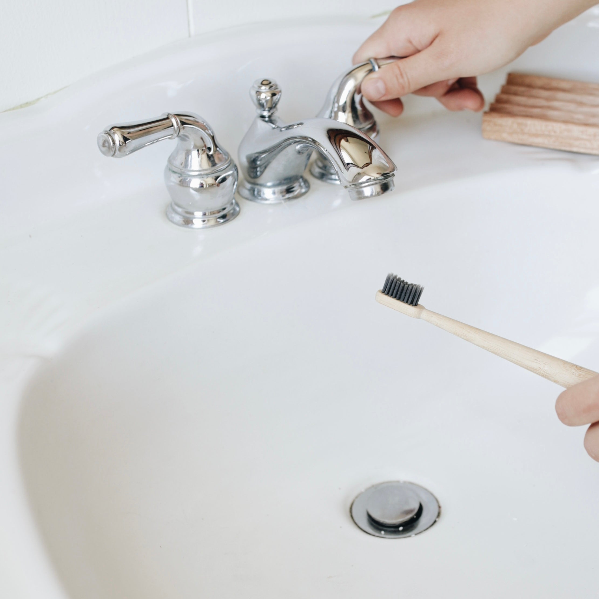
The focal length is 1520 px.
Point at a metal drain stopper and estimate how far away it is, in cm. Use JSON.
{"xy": [394, 509], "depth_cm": 94.8}
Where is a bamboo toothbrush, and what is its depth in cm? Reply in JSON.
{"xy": [481, 338], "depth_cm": 84.1}
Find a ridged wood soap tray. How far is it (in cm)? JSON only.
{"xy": [570, 116], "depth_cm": 108.3}
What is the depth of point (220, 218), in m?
0.977
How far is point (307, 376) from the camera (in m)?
0.981
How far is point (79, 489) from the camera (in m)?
0.853
